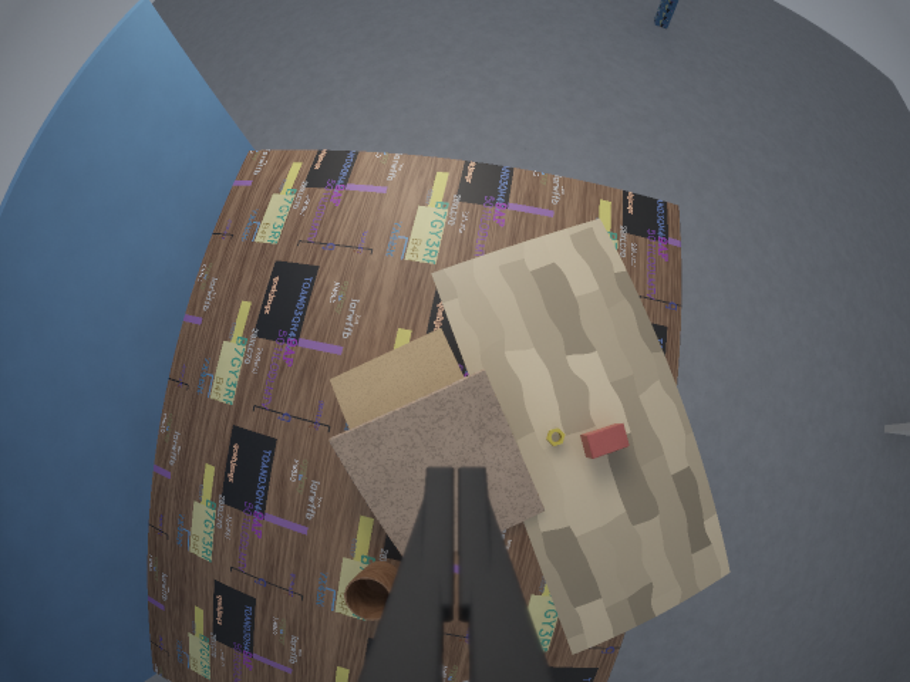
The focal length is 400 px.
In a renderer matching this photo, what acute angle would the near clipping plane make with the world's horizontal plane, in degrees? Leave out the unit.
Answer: 12
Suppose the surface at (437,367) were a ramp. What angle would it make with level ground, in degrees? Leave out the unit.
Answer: 0
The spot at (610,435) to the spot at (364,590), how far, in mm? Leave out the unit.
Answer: 354
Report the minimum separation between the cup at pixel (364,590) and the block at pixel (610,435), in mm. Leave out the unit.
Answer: 270
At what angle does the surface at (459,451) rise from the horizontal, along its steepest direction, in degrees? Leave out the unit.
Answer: 23
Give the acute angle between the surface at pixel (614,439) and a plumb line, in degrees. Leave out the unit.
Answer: 90
